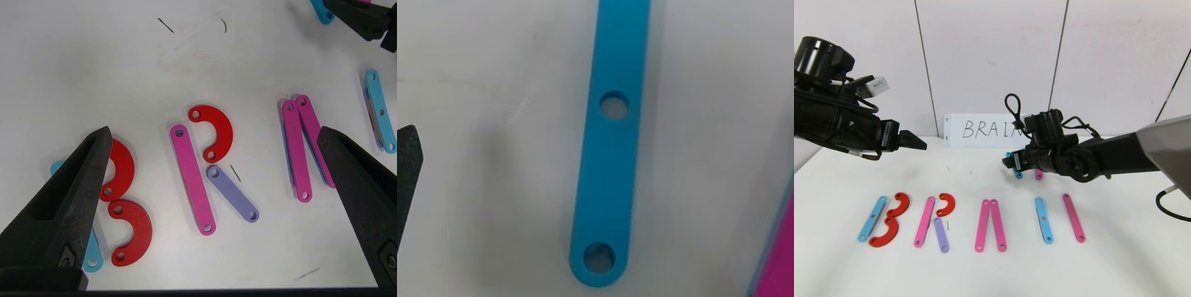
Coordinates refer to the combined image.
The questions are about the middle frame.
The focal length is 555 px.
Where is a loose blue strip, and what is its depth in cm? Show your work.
Pixel: (607, 174)
Edges: (586, 115), (641, 121)
Size in the image = √((641 - 586)² + (121 - 115)²) = 55 px
True size ≈ 1.8 cm
Distance from the camera = focal length · true size / size in the image = 555 · 1.8 / 55 = 18.2 cm
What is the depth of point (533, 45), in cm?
19.5
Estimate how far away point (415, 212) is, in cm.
18.1
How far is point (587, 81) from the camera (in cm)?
19.2
